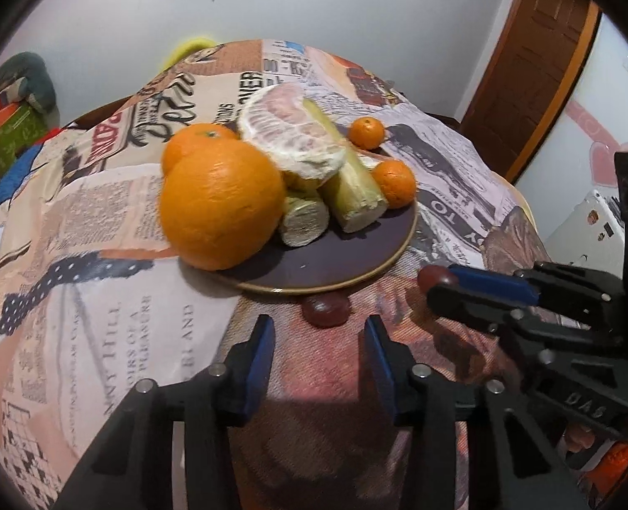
the spot at (390, 211) distance from the spot at (513, 148) (centimeters): 204.5
the spot at (398, 120) distance from the spot at (386, 111) (centimeters): 4.1
the spot at (523, 367) distance from the spot at (497, 289) (centimeters): 5.7
range to the spot at (184, 333) (centimeters): 11.5
